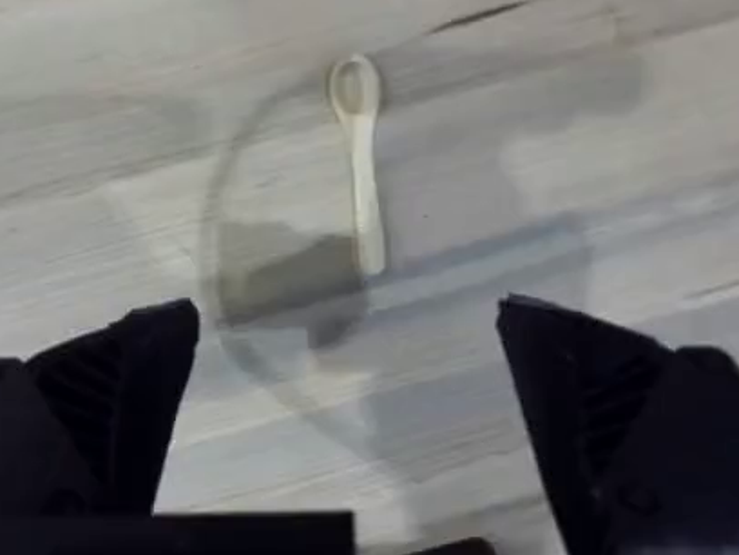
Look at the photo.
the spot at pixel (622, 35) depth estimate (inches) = 13
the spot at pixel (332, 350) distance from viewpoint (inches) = 14
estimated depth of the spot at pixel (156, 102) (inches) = 13
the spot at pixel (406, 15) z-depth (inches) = 13
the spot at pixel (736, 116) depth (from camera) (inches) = 14
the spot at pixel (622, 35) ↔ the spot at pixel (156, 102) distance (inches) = 9
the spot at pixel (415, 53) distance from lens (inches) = 13
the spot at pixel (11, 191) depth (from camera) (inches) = 13
